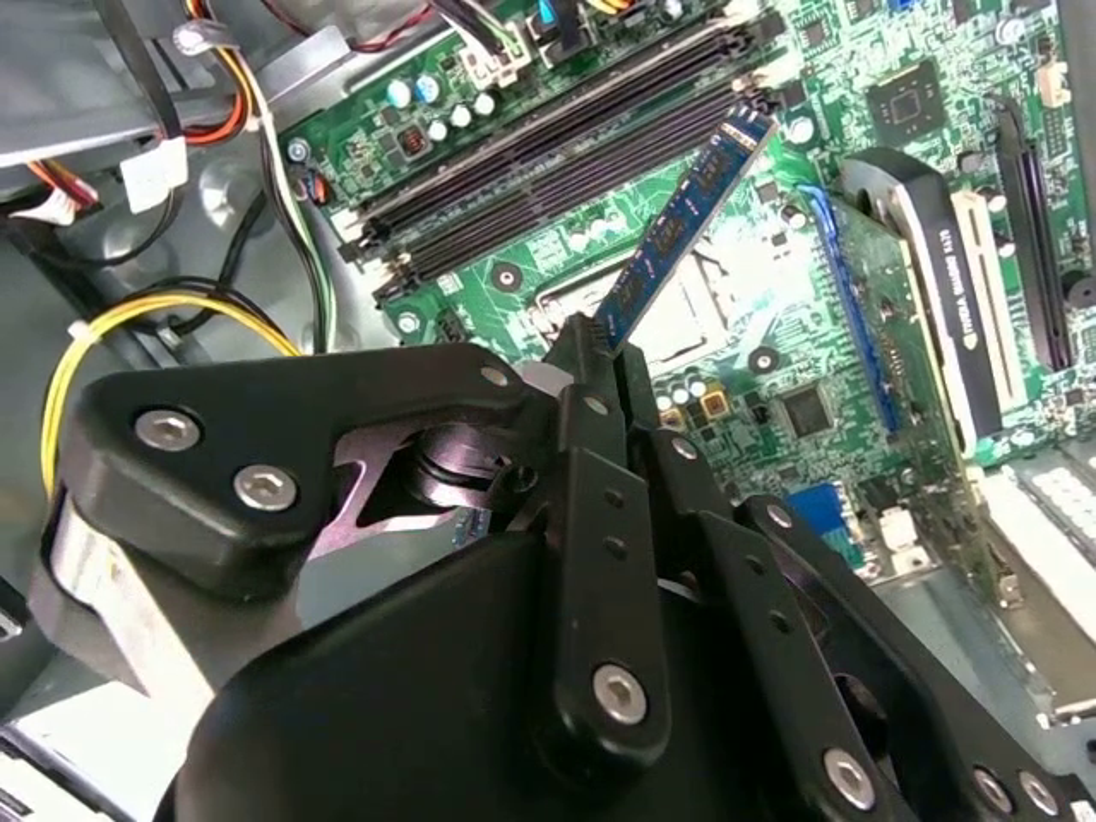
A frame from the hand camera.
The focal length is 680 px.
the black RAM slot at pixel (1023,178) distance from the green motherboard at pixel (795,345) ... 9.0 cm.
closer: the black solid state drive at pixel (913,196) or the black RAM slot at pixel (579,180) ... The black solid state drive.
